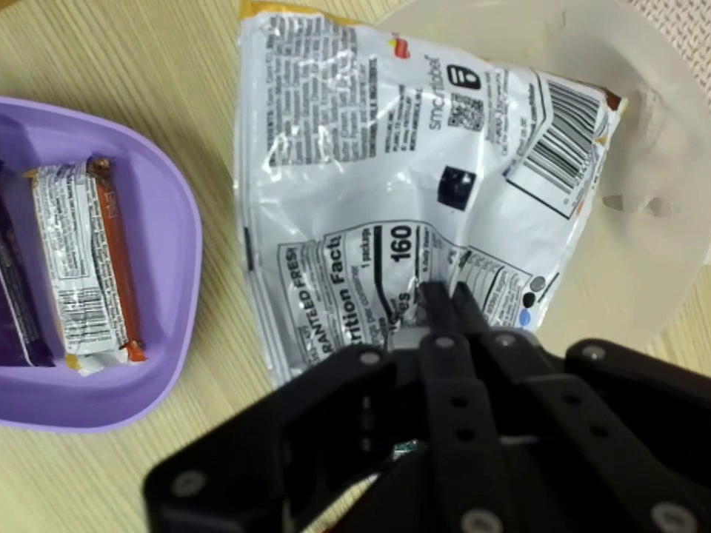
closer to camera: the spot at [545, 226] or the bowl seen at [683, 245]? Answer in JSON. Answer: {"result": "spot at [545, 226]"}
